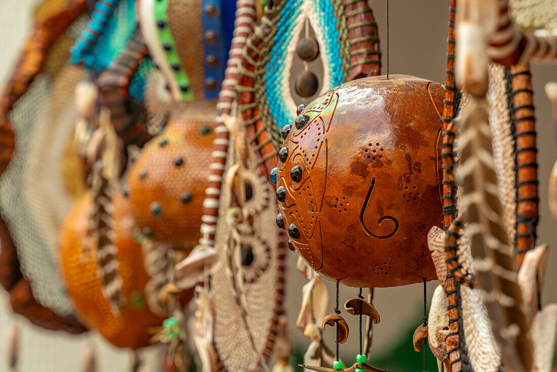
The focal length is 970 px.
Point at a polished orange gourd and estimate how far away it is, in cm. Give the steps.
Position in the image: (365, 180)
Edge pixels: (352, 285), (379, 76)
Size in pixels = sqrt((379 - 352)^2 + (285 - 76)^2) = 211 px
True size ≈ 14.2 cm
Depth = focal length * true size / size in pixels = 970 * 14.2 / 211 = 65.3 cm
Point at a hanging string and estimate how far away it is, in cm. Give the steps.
Position in the image: (337, 321)
Edge pixels: (337, 279), (337, 360)
Size in pixels = 360 - 279 = 81 px
True size ≈ 6.0 cm
Depth = focal length * true size / size in pixels = 970 * 6.0 / 81 = 71.9 cm
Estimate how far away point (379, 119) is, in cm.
65.3
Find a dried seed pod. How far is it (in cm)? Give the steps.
Position in the image: (364, 307)
Edge pixels: (346, 301), (380, 319)
Size in pixels = sqrt((380 - 346)^2 + (319 - 301)^2) = 38 px
True size ≈ 2.9 cm
Depth = focal length * true size / size in pixels = 970 * 2.9 / 38 = 74.0 cm
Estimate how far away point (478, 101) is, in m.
0.53
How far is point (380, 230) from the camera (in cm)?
64.5
